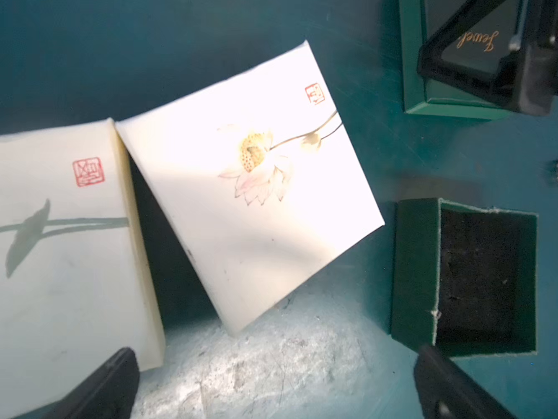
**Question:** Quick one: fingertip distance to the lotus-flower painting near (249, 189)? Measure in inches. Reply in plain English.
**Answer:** The lotus-flower painting near (249, 189) is located 2.2 inches from the end effector's fingertips.

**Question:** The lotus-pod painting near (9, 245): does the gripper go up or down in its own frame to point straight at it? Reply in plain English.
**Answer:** In the end effector's frame, pointing straight at the lotus-pod painting near (9, 245) requires the gripper to move up.

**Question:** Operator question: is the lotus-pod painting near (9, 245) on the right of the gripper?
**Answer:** No.

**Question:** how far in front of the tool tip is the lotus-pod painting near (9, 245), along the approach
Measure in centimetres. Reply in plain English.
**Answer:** The forward distance from the fingertips along the approach axis to the lotus-pod painting near (9, 245) is 1.2 centimetres.

